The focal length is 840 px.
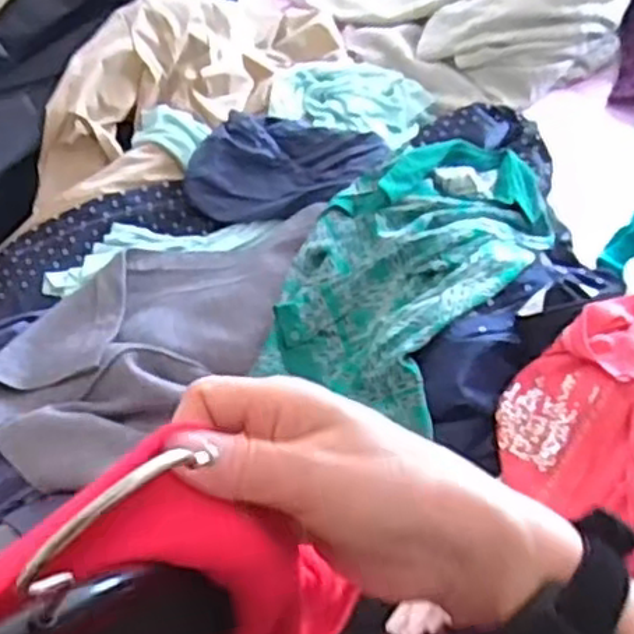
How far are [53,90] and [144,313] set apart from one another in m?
0.377

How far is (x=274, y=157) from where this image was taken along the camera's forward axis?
44.72 inches

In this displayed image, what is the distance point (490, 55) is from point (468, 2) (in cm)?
8.4

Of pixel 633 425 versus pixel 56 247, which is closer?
pixel 633 425

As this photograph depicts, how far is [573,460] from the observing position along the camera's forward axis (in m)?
0.801

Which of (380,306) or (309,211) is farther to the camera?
(309,211)

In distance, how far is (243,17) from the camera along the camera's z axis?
1.383 metres

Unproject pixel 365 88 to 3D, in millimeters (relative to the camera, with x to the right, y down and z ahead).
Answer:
(67, -329, 1289)

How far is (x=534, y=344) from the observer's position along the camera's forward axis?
2.860ft

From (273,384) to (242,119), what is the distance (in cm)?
91.2

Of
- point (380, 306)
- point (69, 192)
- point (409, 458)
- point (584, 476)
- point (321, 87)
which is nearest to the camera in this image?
point (409, 458)

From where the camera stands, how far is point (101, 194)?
111.5 centimetres

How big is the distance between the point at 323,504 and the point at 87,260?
0.842 metres

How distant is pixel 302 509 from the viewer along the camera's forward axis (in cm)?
27.7

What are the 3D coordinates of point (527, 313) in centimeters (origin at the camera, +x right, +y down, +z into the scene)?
(21.3, -0.1, 88.9)

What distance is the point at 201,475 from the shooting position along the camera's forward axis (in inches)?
11.17

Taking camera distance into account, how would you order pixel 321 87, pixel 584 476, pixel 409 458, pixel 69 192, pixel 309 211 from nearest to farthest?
1. pixel 409 458
2. pixel 584 476
3. pixel 309 211
4. pixel 69 192
5. pixel 321 87

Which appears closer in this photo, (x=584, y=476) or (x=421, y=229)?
(x=584, y=476)

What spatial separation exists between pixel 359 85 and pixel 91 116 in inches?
15.47

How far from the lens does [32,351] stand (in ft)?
3.091

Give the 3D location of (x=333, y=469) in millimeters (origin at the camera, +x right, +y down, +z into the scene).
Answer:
(5, 50, 273)

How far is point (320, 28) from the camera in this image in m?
1.385

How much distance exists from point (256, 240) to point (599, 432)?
0.459 meters
